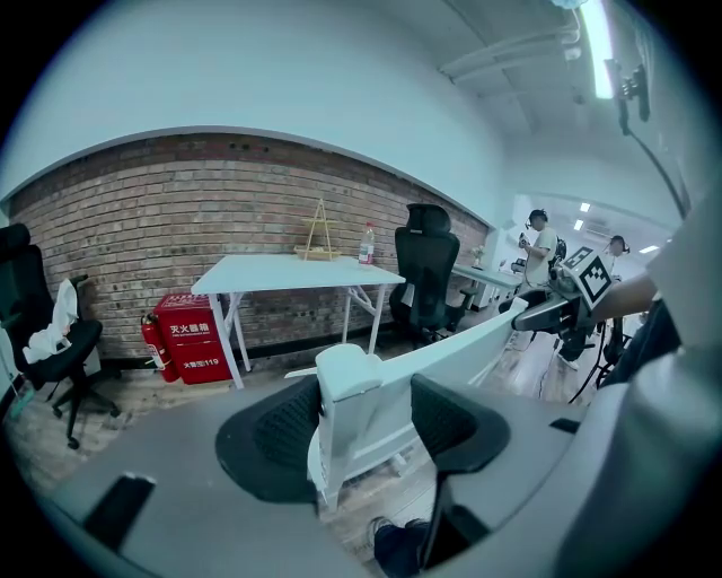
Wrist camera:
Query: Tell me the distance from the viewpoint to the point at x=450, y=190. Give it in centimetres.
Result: 141.5 cm
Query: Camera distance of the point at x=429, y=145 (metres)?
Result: 1.112 m
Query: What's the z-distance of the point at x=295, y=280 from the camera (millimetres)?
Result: 547 mm
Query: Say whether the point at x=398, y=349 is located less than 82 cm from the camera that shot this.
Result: no
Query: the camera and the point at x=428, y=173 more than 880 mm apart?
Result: yes
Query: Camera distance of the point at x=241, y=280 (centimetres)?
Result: 47.8 cm
